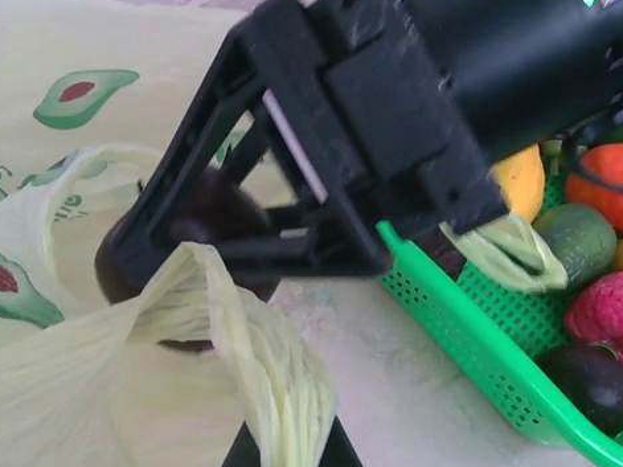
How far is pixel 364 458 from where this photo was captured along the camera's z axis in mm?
322

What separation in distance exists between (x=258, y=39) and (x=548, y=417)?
241mm

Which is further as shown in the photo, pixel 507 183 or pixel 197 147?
pixel 507 183

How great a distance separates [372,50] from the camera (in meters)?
0.11

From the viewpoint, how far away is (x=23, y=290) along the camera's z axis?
11.16 inches

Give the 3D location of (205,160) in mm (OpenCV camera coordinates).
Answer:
(-28, -19, 135)

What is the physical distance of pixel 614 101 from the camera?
13.2cm

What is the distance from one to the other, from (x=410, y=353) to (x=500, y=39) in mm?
278

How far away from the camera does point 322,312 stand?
1.204ft

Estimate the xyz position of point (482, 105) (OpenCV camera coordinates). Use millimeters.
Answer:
(41, -31, 125)

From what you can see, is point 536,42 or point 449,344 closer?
point 536,42

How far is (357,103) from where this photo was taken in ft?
0.36

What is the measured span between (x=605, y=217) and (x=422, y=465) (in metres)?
0.22

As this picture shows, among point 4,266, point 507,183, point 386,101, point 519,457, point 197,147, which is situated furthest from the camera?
point 507,183

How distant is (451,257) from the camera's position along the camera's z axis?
1.135 feet

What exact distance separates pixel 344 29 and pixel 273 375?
70 millimetres

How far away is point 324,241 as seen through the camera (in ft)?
0.41

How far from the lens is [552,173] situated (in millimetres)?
464

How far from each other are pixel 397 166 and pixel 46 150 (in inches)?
12.69

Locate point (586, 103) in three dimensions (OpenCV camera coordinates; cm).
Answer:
(6.8, -3.2, 13.0)

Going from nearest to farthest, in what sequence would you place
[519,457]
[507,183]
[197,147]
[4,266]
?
[197,147] < [4,266] < [519,457] < [507,183]

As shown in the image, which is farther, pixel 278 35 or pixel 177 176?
pixel 177 176

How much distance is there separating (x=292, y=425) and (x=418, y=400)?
0.29 m
